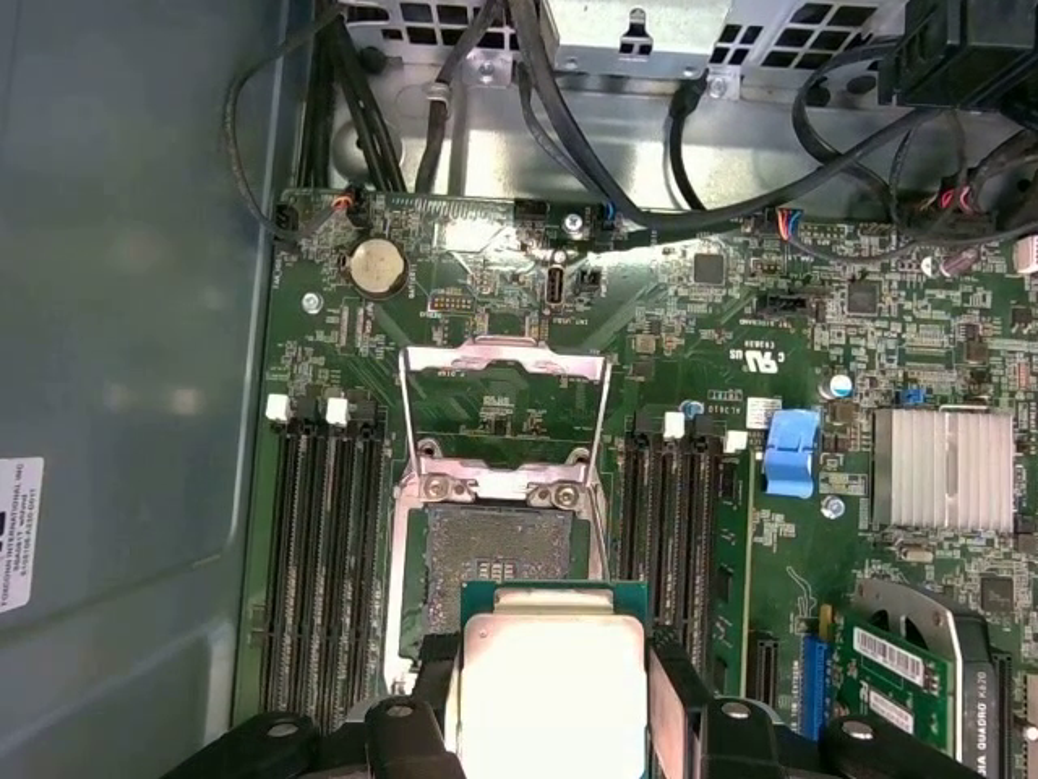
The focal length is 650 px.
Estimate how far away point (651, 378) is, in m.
0.236
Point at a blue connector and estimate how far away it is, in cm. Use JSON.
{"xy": [816, 649], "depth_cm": 22.0}
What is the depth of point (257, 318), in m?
0.231
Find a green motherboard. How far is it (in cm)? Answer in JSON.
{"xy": [725, 328], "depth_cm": 23.8}
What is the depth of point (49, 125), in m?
0.125
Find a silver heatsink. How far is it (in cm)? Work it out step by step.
Position in the image: (943, 461)
Edge pixels: (942, 528), (945, 412)
Size in pixels = √((945 − 942)² + (528 − 412)²) = 116 px
Real size ≈ 4.1 cm
Distance from the camera = focal length × real size ÷ size in pixels = 650 × 4.1 ÷ 116 = 23.0 cm
